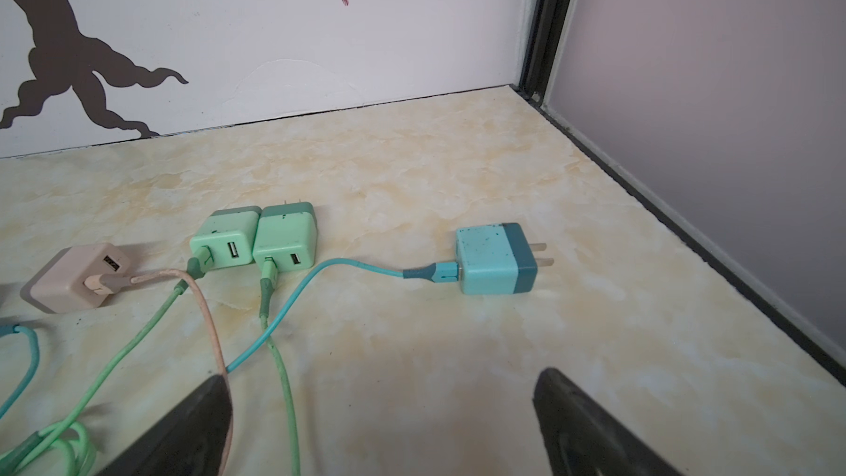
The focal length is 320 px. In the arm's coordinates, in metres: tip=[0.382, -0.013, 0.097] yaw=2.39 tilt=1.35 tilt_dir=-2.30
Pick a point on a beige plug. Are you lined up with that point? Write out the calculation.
Beige plug: pixel (76, 276)
Spot straight below the gripper: (394, 473)
Offset right in the picture ≈ -0.205 m
Offset up in the picture ≈ 0.095 m
Picture right, in the arm's axes = (cos(yaw), sin(yaw)) = (cos(2.39), sin(2.39)) = (-0.731, 0.683)
Picture up, in the arm's axes = (-sin(yaw), cos(yaw)) = (-0.683, -0.731)
Move = offset right · picture right + offset up · picture up = -0.205 · (-0.731, 0.683) + 0.095 · (-0.683, -0.731) = (0.085, -0.209) m
New position = tip + move = (0.382, -0.013) + (0.085, -0.209) = (0.467, -0.222) m
Length of the move = √(0.085² + (-0.209)²) = 0.226 m
Lined up (within 0.02 m)? 0.226 ≥ 0.02, so no
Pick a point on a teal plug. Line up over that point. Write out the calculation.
Teal plug: pixel (495, 260)
Spot straight below the gripper: (394, 473)
Offset right in the picture ≈ 0.069 m
Offset up in the picture ≈ 0.095 m
Picture right, in the arm's axes = (cos(yaw), sin(yaw)) = (cos(2.39), sin(2.39)) = (-0.731, 0.683)
Picture up, in the arm's axes = (-sin(yaw), cos(yaw)) = (-0.683, -0.731)
Move = offset right · picture right + offset up · picture up = 0.069 · (-0.731, 0.683) + 0.095 · (-0.683, -0.731) = (-0.115, -0.022) m
New position = tip + move = (0.382, -0.013) + (-0.115, -0.022) = (0.267, -0.035) m
Length of the move = √((-0.115)² + (-0.022)²) = 0.117 m
Already lined up (within 0.02 m)? 0.117 ≥ 0.02, so no
